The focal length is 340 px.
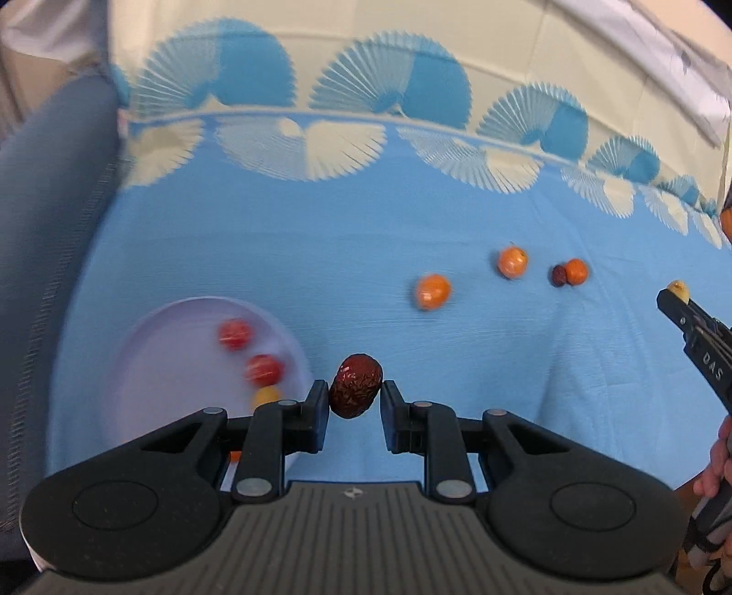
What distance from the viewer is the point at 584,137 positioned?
0.537 metres

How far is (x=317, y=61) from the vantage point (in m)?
0.424

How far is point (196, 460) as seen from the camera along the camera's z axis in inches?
2.57

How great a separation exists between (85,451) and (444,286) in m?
0.410

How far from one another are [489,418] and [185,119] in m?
0.583

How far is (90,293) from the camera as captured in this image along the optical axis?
1.029 feet

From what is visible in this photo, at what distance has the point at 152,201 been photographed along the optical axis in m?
0.404

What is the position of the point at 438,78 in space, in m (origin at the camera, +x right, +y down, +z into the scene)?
(0.136, -0.376, 0.463)

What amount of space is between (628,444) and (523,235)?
1.074ft

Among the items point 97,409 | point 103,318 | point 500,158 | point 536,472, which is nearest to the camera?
point 536,472

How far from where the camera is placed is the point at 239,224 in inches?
15.73

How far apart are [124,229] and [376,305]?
0.349 meters

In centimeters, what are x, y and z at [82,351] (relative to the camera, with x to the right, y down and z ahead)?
(-29.6, 5.0, 27.7)

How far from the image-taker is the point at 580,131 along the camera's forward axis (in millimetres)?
525

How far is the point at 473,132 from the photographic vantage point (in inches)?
21.35

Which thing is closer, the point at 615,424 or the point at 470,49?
the point at 615,424

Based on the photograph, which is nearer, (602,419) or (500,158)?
(602,419)

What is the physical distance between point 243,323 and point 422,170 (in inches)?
13.91

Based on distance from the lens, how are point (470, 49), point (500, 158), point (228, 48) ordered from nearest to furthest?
point (228, 48), point (470, 49), point (500, 158)

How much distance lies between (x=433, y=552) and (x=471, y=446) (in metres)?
0.057

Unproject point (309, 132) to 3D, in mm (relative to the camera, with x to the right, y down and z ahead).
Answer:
(-76, -277, 494)

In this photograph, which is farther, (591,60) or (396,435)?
(591,60)

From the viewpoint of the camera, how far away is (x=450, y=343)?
0.348 meters
